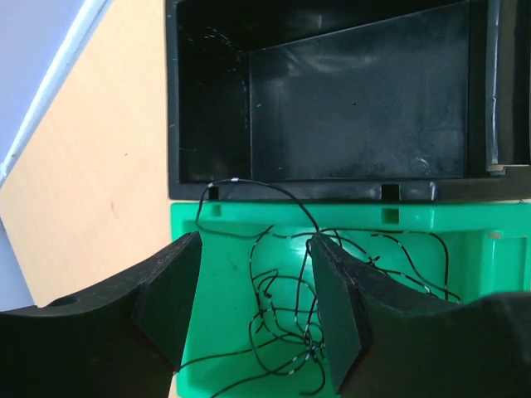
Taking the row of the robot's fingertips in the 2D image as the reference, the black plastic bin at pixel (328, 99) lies above it.
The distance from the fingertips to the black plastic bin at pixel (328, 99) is 0.12 m.
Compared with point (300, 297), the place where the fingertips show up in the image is higher.
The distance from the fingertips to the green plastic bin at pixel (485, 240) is 0.10 m.
